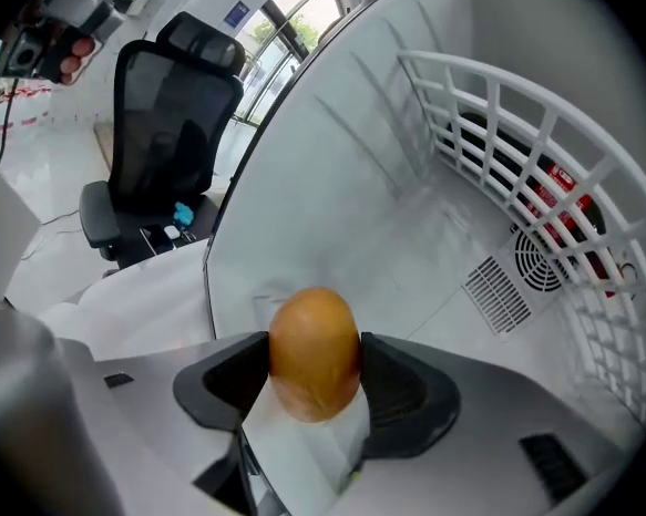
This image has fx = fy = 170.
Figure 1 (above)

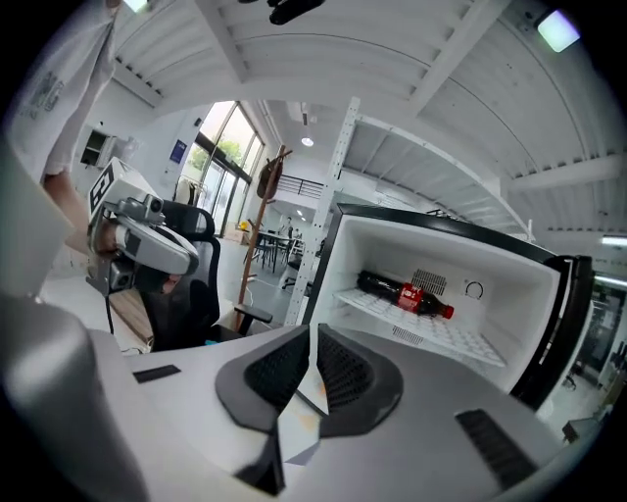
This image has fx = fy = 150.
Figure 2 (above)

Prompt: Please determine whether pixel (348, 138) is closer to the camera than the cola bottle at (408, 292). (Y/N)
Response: N

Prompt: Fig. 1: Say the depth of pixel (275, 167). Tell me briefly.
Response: The camera is separated from pixel (275, 167) by 10.9 centimetres.

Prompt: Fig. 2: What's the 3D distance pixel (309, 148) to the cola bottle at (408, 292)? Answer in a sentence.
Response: Going straight from pixel (309, 148) to the cola bottle at (408, 292) covers 670.6 centimetres.

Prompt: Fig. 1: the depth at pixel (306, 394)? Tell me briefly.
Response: Pixel (306, 394) has a depth from the camera of 7.2 centimetres.

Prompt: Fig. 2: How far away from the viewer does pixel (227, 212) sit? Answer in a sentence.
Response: Relative to the camera, pixel (227, 212) sits at a depth of 465.2 centimetres.

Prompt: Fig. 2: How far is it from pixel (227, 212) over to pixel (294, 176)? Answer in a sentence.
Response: The segment joining pixel (227, 212) and pixel (294, 176) has a length of 319.5 centimetres.

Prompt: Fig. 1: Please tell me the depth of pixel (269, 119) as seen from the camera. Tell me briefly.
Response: The photo places pixel (269, 119) at a depth of 8.9 centimetres.

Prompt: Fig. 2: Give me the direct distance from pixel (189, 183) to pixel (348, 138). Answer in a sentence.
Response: A string stretched from pixel (189, 183) to pixel (348, 138) would measure 357.1 centimetres.

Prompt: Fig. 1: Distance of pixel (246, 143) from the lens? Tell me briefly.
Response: Along the camera's viewing axis, pixel (246, 143) is 304.7 centimetres out.

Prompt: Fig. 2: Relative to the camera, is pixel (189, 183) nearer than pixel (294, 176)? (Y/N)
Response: Y

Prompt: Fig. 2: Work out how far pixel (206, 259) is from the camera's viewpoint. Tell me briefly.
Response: The range from the camera to pixel (206, 259) is 72.4 centimetres.

